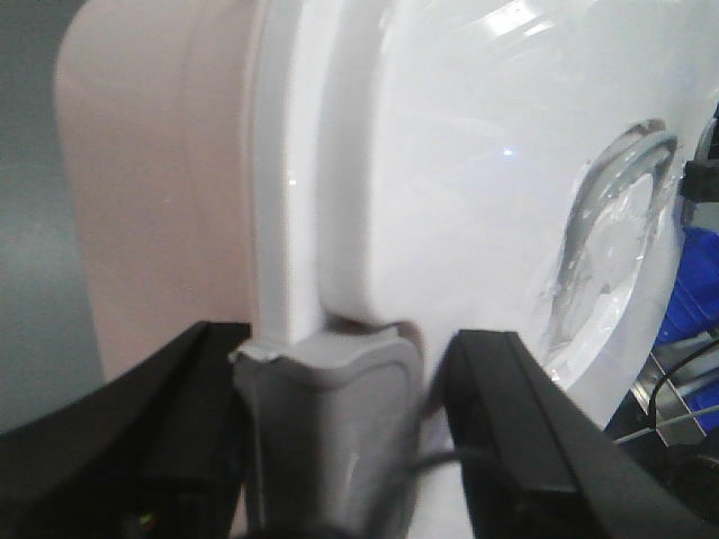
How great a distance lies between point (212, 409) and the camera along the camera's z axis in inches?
3.31

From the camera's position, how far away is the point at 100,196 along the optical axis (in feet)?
0.371

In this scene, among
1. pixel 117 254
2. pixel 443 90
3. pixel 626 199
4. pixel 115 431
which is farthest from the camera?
pixel 626 199

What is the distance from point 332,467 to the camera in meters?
0.090

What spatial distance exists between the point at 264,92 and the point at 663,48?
0.156m

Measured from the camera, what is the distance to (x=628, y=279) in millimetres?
263

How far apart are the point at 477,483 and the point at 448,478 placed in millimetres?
73

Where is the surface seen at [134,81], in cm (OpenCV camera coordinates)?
(-4.1, -3.4, 9.9)

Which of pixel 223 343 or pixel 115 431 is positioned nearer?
pixel 115 431

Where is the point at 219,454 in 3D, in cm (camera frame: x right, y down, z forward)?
(-1.9, 2.6, 7.8)

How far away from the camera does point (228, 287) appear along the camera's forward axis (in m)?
0.101

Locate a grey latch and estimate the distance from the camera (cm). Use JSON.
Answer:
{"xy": [327, 432], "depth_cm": 8.6}

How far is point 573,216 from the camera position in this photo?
0.174 meters

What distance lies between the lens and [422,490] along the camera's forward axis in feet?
0.463

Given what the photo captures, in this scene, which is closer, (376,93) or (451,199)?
(376,93)

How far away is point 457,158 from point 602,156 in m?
0.089

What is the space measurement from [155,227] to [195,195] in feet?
0.050

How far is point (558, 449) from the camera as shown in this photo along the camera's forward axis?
0.255ft
